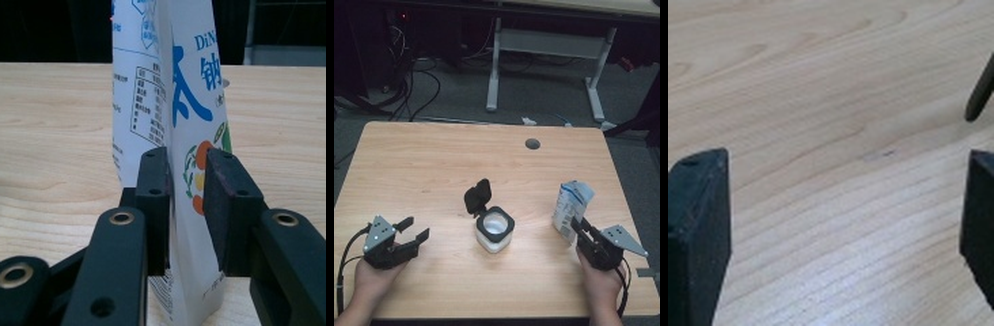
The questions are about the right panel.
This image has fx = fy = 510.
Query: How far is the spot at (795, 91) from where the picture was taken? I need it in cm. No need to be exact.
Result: 27cm
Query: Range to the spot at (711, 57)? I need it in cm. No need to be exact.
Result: 28cm
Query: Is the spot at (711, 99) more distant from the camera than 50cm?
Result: no
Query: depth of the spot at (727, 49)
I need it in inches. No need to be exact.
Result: 11in
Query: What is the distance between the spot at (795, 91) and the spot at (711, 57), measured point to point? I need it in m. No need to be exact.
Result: 0.06m
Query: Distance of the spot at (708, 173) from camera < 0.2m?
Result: yes
